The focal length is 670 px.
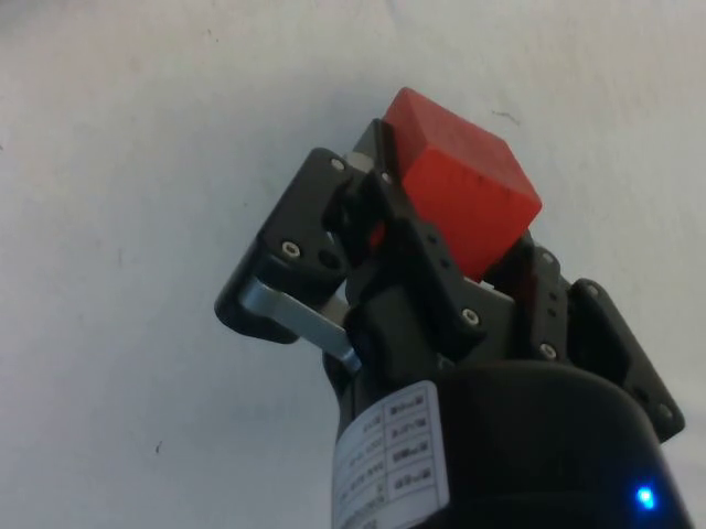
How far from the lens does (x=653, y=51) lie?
1.087 ft

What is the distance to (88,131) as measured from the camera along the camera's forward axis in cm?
34.0

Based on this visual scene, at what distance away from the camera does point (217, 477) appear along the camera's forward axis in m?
0.520

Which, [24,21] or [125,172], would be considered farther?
[125,172]

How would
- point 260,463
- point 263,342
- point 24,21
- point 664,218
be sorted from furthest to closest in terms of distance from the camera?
point 260,463 > point 263,342 > point 664,218 > point 24,21

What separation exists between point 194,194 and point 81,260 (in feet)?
0.270

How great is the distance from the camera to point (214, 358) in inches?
17.46

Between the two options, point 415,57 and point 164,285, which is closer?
point 415,57

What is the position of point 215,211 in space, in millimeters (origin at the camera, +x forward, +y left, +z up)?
(373, 78, 36)

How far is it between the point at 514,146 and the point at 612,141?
5.3 centimetres

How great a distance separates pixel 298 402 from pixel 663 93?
0.979 ft

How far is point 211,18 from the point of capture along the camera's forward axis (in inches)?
12.18

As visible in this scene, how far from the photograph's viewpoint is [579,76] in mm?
338

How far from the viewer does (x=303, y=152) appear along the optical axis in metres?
0.354

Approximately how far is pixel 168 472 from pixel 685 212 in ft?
1.315

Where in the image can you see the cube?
[463, 193]

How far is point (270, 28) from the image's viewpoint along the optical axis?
31.4 centimetres

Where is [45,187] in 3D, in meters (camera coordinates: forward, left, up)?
(0.359, 0.164, 0.047)
